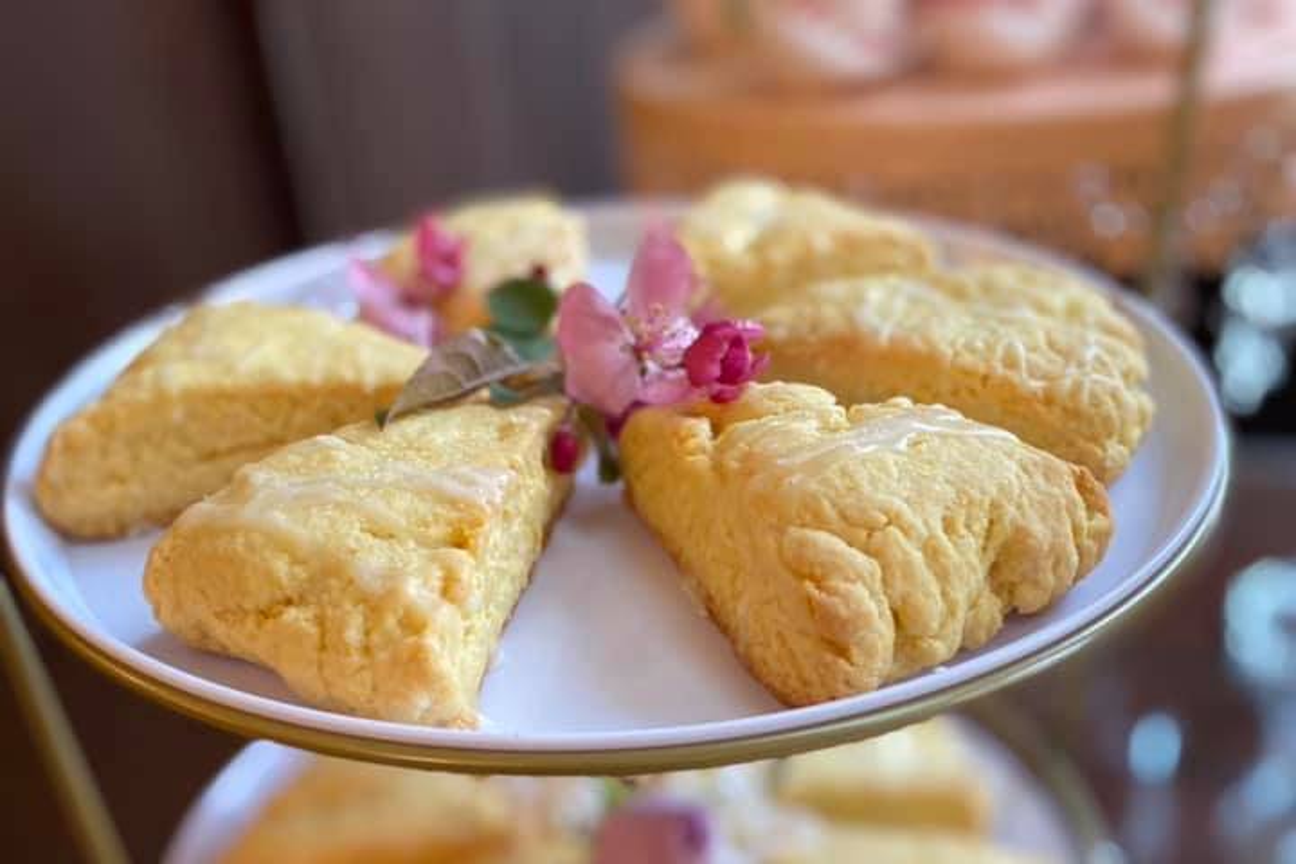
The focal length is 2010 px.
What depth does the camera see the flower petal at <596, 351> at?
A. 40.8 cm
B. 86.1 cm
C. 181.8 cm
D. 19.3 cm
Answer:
A
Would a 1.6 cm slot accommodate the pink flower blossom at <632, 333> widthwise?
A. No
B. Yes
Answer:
A
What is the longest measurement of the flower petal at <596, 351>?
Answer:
2.8 cm
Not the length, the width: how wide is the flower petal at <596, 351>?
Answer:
1.5 cm
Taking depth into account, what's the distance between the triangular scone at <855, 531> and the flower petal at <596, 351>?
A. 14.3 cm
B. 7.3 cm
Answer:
B
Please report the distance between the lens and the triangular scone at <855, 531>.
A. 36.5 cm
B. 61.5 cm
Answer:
A
